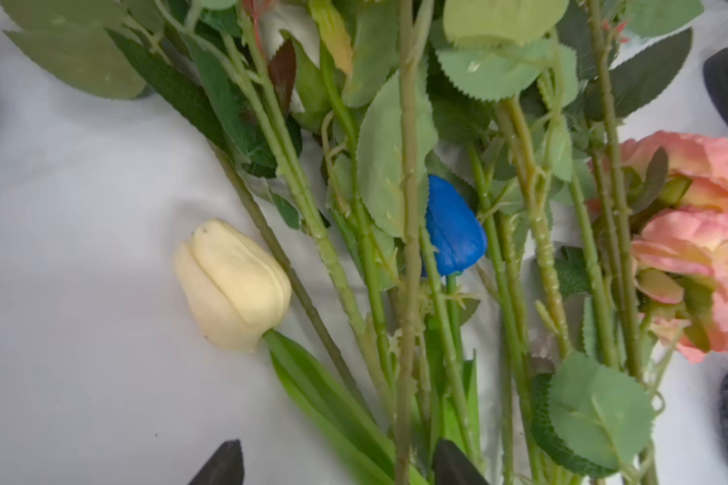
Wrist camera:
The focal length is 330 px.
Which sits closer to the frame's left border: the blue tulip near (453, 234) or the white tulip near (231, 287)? The white tulip
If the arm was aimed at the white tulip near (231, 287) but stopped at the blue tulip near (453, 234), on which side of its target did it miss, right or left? Right
